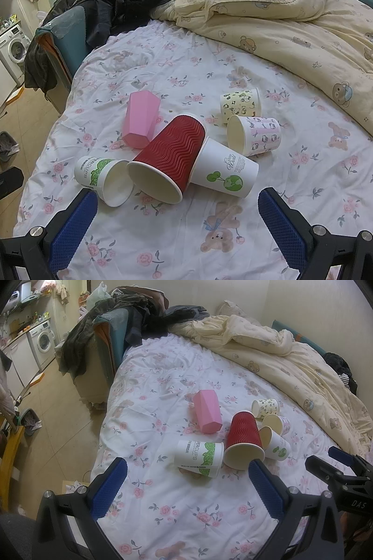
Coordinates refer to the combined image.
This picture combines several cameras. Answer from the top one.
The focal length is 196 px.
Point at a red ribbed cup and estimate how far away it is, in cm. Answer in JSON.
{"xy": [170, 154], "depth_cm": 25.1}
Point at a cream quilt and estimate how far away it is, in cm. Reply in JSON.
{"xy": [327, 28], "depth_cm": 43.0}
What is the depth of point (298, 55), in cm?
36.2
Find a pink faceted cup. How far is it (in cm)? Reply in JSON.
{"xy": [140, 120], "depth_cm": 33.4}
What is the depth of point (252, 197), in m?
0.260
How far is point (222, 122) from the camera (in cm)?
34.3
